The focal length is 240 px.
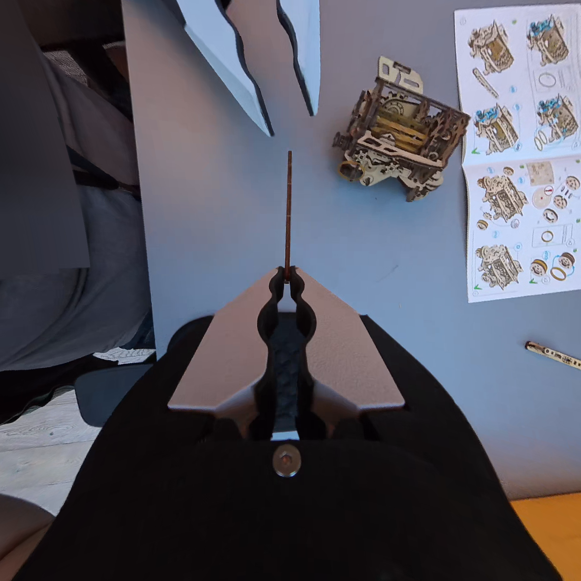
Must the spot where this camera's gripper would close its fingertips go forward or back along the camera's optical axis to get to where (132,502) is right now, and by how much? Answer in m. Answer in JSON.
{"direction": "back", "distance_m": 0.109}

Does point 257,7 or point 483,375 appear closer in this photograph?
point 257,7

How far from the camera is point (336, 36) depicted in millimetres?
248

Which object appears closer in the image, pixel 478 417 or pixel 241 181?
pixel 241 181

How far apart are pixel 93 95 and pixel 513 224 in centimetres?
49.0

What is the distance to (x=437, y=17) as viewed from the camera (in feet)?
0.828

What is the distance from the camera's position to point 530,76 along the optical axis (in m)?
0.261

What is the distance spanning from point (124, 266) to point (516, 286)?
45.0 cm

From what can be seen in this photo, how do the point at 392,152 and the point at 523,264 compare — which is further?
the point at 523,264

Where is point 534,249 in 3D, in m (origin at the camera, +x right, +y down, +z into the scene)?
(0.279, -0.047, 0.278)

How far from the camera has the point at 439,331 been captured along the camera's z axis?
28.1cm

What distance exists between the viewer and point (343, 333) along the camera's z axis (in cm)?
8.7

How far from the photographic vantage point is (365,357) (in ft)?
0.256

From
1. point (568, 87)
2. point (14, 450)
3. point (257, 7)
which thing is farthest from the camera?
point (14, 450)

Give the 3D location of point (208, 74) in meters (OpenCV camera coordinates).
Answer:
(-0.081, -0.215, 0.243)

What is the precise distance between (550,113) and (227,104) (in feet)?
1.124

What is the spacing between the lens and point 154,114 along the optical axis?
9.55 inches

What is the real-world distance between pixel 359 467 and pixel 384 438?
0.012m

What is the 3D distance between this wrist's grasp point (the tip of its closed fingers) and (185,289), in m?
0.153

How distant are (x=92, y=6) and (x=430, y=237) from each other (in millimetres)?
521

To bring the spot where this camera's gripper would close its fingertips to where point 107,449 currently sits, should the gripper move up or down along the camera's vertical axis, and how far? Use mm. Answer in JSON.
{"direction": "down", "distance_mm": 50}

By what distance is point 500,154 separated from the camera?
0.867 ft

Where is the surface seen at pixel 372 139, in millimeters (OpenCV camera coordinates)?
(66, -122, 196)

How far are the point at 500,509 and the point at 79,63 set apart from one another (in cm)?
66.2

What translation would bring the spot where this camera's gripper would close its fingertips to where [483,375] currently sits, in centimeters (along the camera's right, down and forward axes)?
(23.0, 11.4, 13.6)

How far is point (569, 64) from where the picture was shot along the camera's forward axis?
0.263m

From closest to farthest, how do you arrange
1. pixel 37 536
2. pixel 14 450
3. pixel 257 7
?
pixel 37 536
pixel 257 7
pixel 14 450
